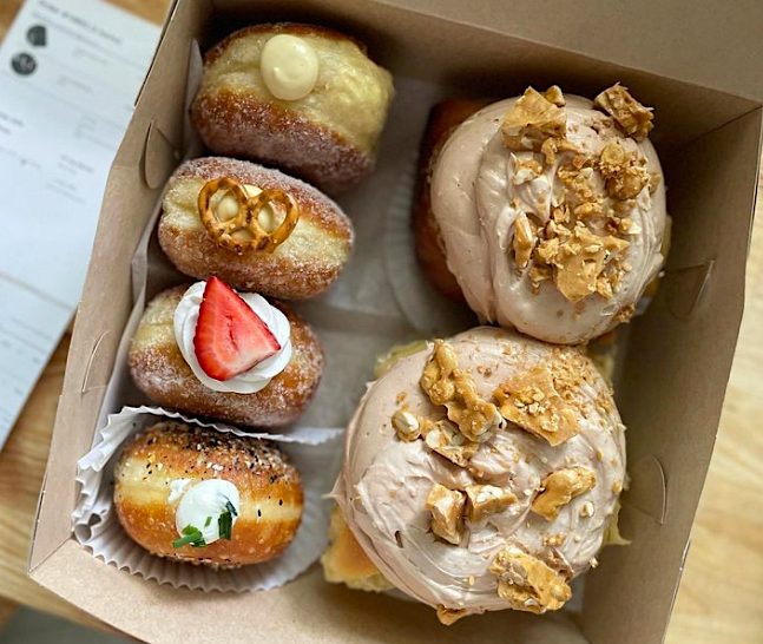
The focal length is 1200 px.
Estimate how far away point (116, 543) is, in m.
0.476
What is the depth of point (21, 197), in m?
0.503
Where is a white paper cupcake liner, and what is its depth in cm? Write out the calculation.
Location: (181, 575)
Endpoints: (77, 506), (329, 508)
Size in the image = √((329 - 77)² + (508 - 506)²) = 252 px
True size ≈ 10.2 cm
Distance from the camera = focal length × true size / size in the image = 1200 × 10.2 / 252 = 48.6 cm
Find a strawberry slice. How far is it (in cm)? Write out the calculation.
Location: (230, 334)
Endpoints: (210, 277), (243, 372)
Size in the image = √((243 - 210)² + (372 - 277)²) = 101 px
True size ≈ 3.7 cm
Distance from the camera = focal length × true size / size in the image = 1200 × 3.7 / 101 = 44.0 cm
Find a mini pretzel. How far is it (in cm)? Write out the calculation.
Location: (247, 217)
Endpoints: (198, 207), (294, 227)
Size in the image = √((294 - 198)² + (227 - 207)²) = 98 px
True size ≈ 3.6 cm
Distance from the camera = focal length × true size / size in the image = 1200 × 3.6 / 98 = 44.1 cm
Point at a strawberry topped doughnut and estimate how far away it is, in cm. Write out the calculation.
Location: (225, 355)
Endpoints: (136, 334), (320, 379)
Size in the image = √((320 - 136)² + (379 - 334)²) = 189 px
True size ≈ 7.2 cm
Distance from the camera = focal length × true size / size in the image = 1200 × 7.2 / 189 = 45.7 cm
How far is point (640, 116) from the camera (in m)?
0.449
